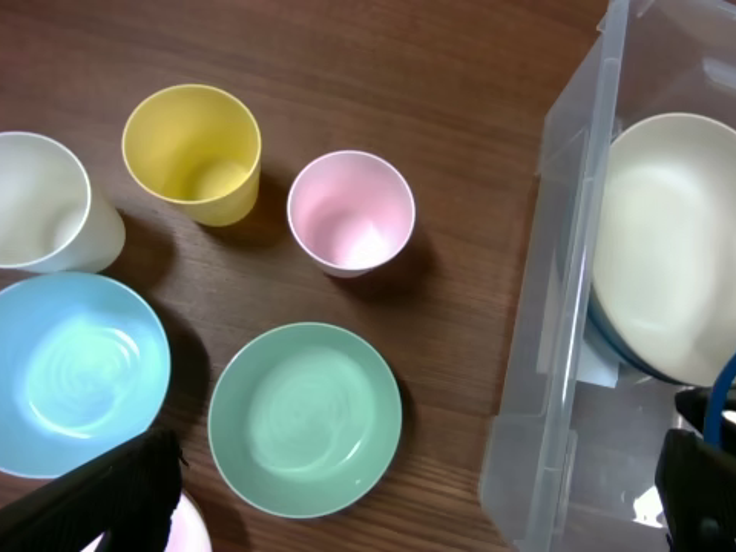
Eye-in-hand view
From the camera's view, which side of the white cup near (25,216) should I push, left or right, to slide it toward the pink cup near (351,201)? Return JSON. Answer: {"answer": "left"}
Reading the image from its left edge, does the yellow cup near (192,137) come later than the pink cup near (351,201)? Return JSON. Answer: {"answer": "no"}
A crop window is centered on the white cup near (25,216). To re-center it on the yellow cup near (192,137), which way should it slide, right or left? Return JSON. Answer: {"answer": "right"}
